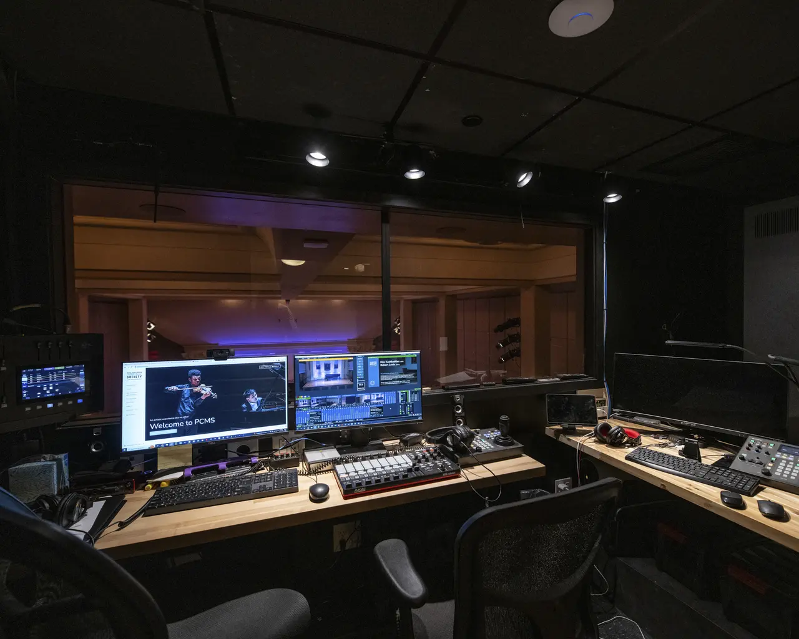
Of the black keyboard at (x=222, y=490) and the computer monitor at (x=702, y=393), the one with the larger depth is the computer monitor.
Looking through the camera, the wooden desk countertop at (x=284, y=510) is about 1.2 meters away.
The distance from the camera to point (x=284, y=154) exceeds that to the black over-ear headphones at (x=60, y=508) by 0.5 meters.
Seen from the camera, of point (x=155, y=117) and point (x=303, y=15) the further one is point (x=155, y=117).
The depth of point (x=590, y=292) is 2.3 meters.
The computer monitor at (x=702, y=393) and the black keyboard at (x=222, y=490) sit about 1.8 meters from each other.
